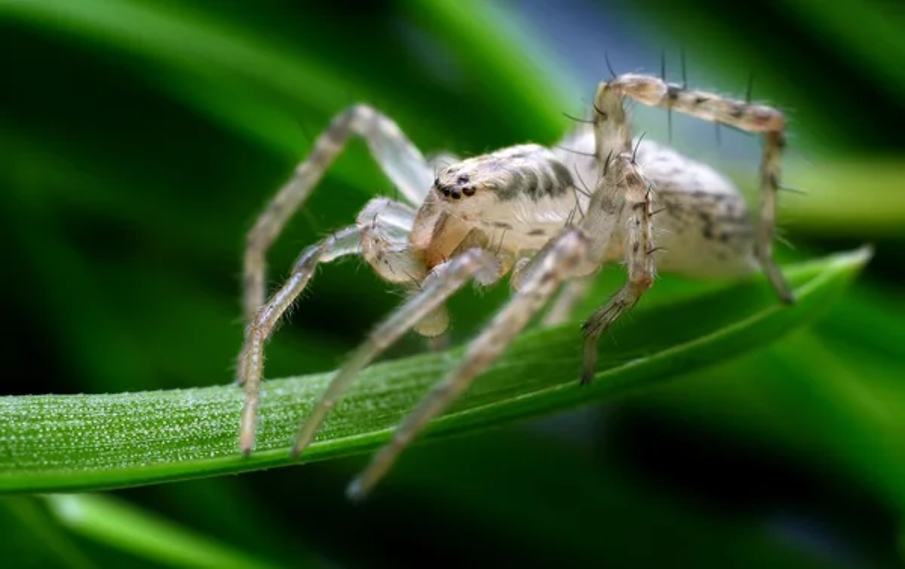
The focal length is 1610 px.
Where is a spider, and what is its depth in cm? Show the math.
Pixel: (518, 237)
Edge pixels: (251, 319), (780, 156)
Size in the image = √((780 − 251)² + (319 − 156)²) = 554 px
Actual size ≈ 1.3 cm
Depth = focal length × actual size / size in the image = 1610 × 1.3 / 554 = 3.8 cm
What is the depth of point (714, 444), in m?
0.047
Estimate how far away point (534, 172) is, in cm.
3.9
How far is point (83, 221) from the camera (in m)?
0.046
